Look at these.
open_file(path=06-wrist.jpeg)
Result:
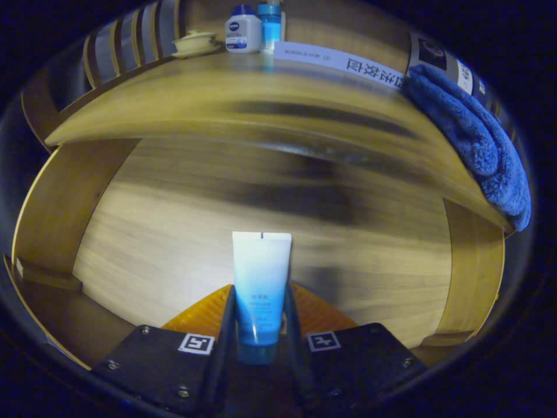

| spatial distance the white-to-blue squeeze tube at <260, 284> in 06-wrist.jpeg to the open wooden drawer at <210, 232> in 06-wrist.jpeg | 7.3 centimeters |
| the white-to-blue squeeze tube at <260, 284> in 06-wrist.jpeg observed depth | 12.4 centimeters |
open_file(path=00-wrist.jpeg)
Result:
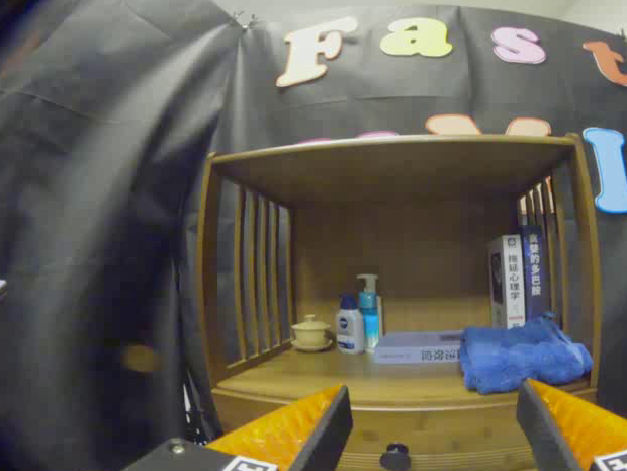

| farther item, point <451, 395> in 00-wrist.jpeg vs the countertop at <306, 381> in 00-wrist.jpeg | The countertop at <306, 381> in 00-wrist.jpeg |
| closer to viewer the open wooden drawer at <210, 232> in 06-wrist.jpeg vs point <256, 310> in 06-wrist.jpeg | Point <256, 310> in 06-wrist.jpeg |
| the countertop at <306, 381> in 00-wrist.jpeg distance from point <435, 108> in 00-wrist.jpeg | 87.8 centimeters |
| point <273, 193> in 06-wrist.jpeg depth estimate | 19.0 centimeters |
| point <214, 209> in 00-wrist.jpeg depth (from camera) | 53.1 centimeters |
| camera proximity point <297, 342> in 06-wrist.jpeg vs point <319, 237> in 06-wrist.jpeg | Point <297, 342> in 06-wrist.jpeg |
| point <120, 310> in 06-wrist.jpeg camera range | 11.0 centimeters |
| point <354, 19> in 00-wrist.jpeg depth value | 107.3 centimeters |
